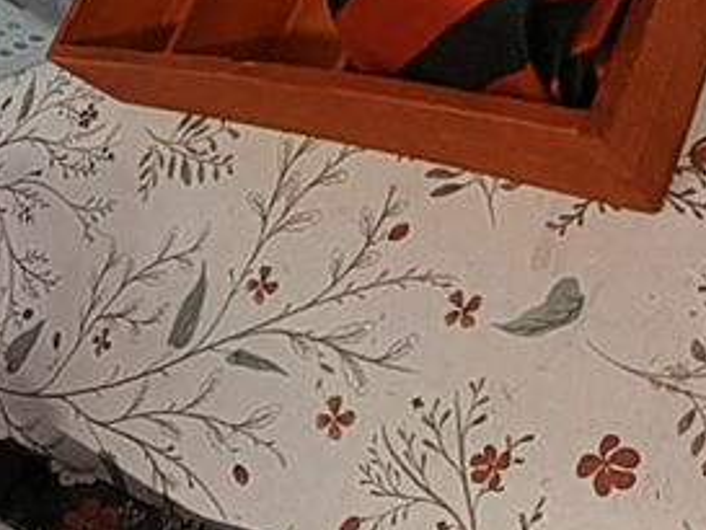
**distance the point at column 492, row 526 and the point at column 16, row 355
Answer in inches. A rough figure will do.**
10 in.

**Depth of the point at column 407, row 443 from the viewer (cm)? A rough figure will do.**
26 cm.

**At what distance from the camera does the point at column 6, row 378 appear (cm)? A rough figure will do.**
39 cm.

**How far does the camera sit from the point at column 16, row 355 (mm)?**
395 mm.

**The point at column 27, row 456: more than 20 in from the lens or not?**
Nope.

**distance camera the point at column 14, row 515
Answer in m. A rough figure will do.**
0.33 m.

